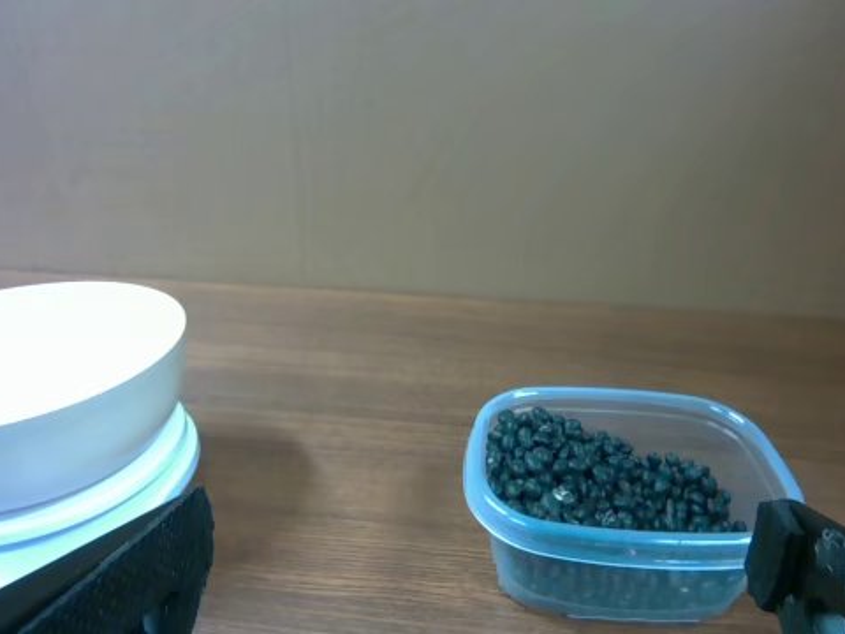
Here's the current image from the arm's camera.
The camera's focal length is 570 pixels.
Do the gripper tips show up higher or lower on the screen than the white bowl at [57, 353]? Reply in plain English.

The gripper tips are lower in the picture.

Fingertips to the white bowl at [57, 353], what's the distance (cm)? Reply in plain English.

About 39.2 cm.

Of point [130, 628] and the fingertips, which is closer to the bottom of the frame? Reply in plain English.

Point [130, 628] is closer to the bottom edge than the fingertips.

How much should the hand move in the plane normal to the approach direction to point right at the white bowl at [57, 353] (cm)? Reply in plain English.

It's 28.4 cm to the left and 10.3 cm down in the gripper's frame.

